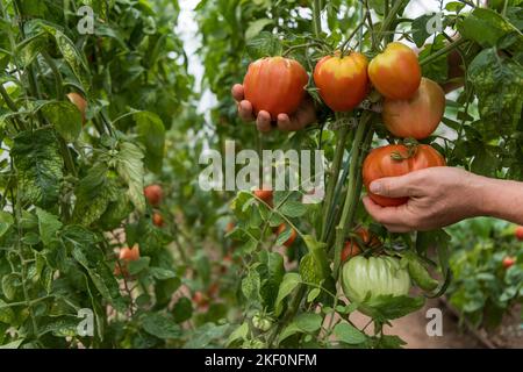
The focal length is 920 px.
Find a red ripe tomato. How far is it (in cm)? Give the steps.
Location: (396, 166)
Edges: (363, 180), (435, 150)
Apparent size = sqrt((435 - 363)^2 + (180 - 150)^2) = 78 px
True size: about 10.2 cm
Distance from the camera = focal length * true size / apparent size = 920 * 10.2 / 78 = 120.3 cm
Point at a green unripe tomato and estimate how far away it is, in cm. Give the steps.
Location: (373, 279)
Edges: (342, 280), (409, 277)
Apparent size = sqrt((409 - 342)^2 + (280 - 277)^2) = 67 px
True size: about 8.9 cm
Distance from the camera = focal length * true size / apparent size = 920 * 8.9 / 67 = 122.2 cm
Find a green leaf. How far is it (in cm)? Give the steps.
Location: (38, 166)
Edges: (34, 130), (43, 207)
Apparent size = sqrt((43 - 34)^2 + (207 - 130)^2) = 78 px
True size: about 10.3 cm
Distance from the camera = focal length * true size / apparent size = 920 * 10.3 / 78 = 121.5 cm
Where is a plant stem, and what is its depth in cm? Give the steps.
Location: (350, 191)
Edges: (334, 277), (365, 112)
Apparent size = sqrt((365 - 334)^2 + (277 - 112)^2) = 168 px
True size: about 22.7 cm
Distance from the camera = focal length * true size / apparent size = 920 * 22.7 / 168 = 124.3 cm
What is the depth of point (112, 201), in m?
1.372
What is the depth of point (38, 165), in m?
1.224
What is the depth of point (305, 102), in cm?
131.5
